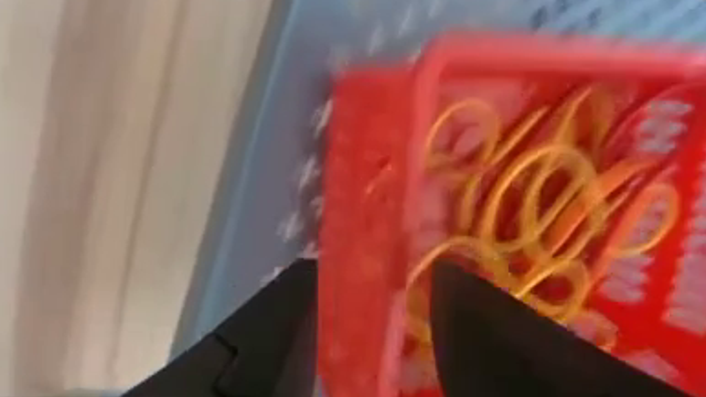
### How far is point [50, 348] away from the red tray @ [699, 304]?
I get 0.289 m.

### How far is point [513, 225] away from point [593, 183]?
I get 0.029 m.

### How far is point [163, 355] away from point [661, 127]?
I get 0.268 m.

### How far is point [238, 277] away from point [531, 260]?
I get 0.092 m.

